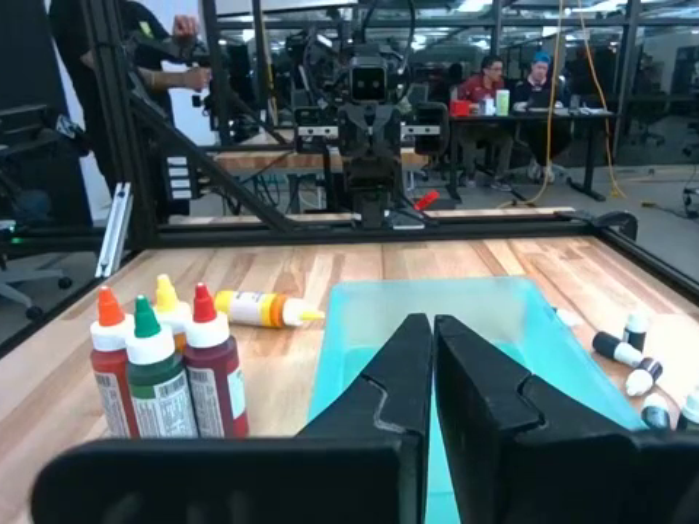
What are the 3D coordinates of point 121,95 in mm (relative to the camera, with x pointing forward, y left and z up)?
(694, 318, 235)

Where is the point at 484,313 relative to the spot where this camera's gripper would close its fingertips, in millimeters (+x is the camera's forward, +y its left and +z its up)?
(336, -108, -31)

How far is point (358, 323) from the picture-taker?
461mm

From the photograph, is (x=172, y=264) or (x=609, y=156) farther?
(x=609, y=156)

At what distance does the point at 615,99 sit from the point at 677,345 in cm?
474.1

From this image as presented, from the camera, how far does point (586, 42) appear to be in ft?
13.517

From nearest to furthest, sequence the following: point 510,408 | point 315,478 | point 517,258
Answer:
point 315,478 → point 510,408 → point 517,258

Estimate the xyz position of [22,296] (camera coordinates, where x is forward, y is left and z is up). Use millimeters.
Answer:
(2524, 1630, -172)

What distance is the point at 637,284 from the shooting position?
560mm

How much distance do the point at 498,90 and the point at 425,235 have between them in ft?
12.453

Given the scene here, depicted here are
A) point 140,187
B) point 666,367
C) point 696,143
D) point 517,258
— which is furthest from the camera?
point 696,143

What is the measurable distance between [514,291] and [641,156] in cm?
505.8

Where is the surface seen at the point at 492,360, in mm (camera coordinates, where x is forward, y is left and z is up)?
(80, -25, -17)

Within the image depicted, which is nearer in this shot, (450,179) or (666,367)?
(666,367)

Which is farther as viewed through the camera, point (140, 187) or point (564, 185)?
point (564, 185)

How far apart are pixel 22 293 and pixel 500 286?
2.804 meters

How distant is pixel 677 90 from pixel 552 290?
4.877 meters

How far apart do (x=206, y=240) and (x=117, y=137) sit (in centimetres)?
19.2

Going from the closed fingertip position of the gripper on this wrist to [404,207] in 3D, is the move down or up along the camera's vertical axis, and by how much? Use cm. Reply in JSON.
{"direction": "up", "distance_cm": 10.9}

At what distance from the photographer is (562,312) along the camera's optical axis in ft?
1.660

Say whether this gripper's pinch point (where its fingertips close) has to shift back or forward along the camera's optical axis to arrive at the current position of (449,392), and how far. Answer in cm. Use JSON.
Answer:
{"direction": "back", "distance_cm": 2.0}

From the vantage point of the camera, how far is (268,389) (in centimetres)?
41.0

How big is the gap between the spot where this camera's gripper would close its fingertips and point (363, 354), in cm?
35.1

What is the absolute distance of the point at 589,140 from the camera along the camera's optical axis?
438.6 centimetres

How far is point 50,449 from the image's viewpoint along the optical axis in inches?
14.11

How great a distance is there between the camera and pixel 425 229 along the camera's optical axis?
762 millimetres

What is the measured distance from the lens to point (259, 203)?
2.468ft
